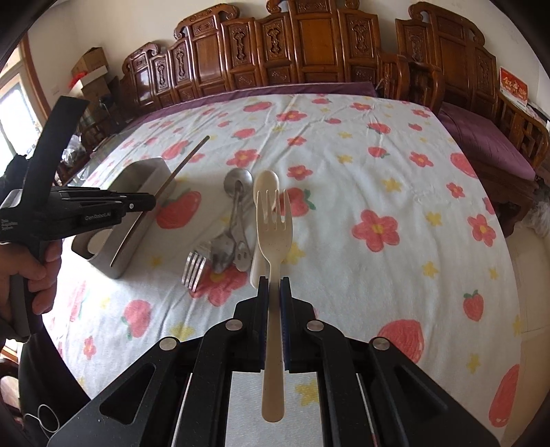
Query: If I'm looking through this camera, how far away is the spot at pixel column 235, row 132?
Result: around 0.417 metres
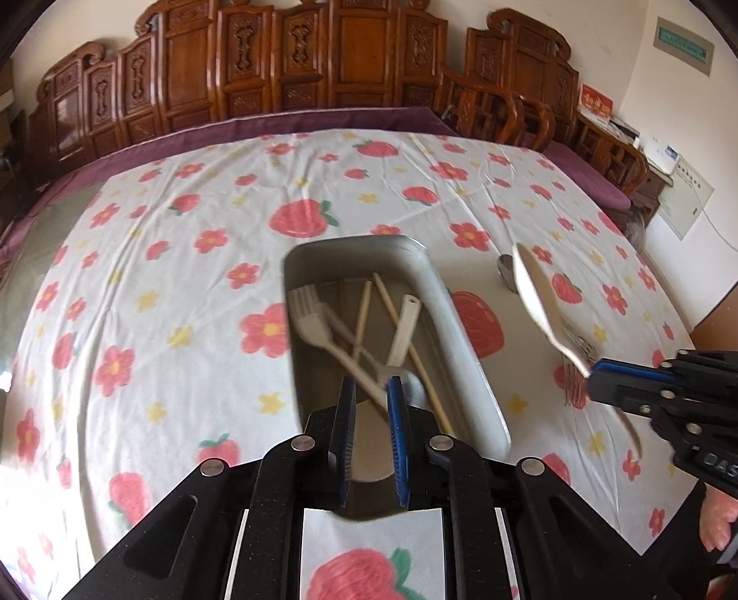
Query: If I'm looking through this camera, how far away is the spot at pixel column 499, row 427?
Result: around 0.161 metres
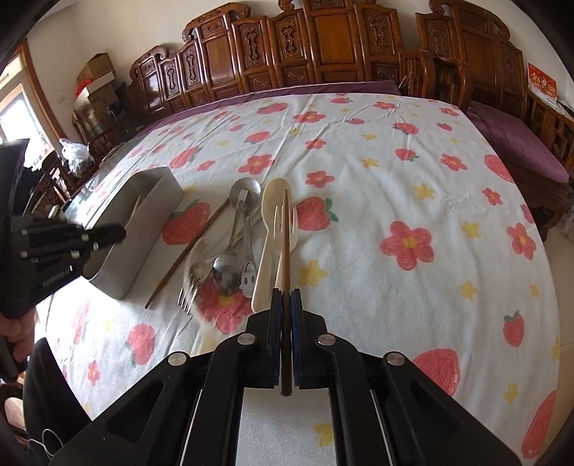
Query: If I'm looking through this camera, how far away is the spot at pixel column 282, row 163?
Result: around 0.310 metres
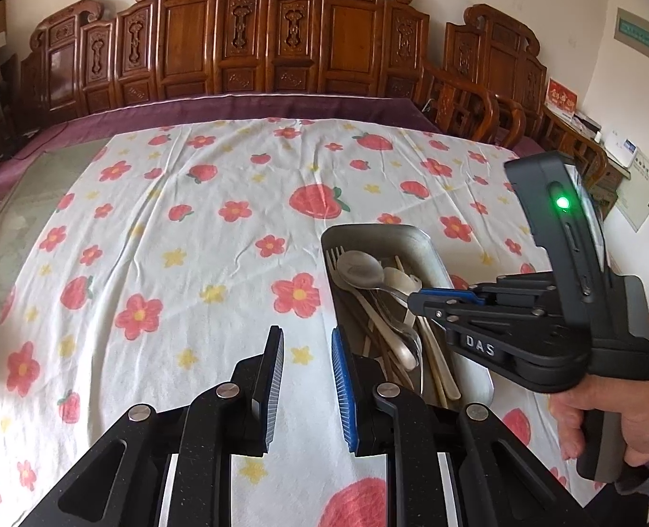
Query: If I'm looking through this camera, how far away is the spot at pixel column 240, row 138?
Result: around 0.510 metres
